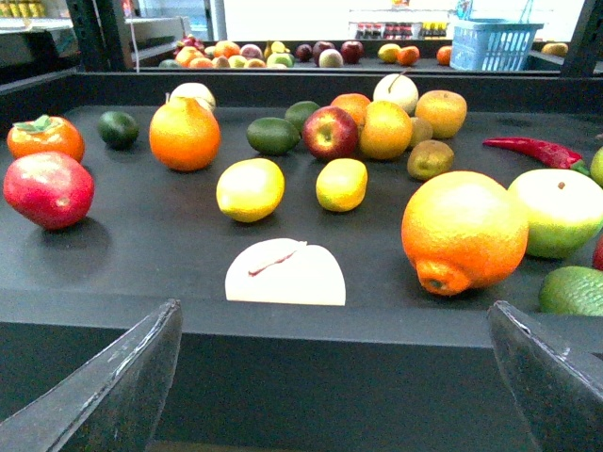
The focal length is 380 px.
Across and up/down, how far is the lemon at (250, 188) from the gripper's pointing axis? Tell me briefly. It's 2.4 inches left and 3.4 inches down.
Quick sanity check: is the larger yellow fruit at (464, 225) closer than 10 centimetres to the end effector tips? No
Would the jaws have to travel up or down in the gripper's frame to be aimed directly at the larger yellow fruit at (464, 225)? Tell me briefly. Move down.
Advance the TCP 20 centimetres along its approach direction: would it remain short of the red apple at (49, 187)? Yes
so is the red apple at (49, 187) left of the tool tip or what Yes
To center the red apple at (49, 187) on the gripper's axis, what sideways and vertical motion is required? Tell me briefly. Move 10.1 inches left and 3.0 inches down.
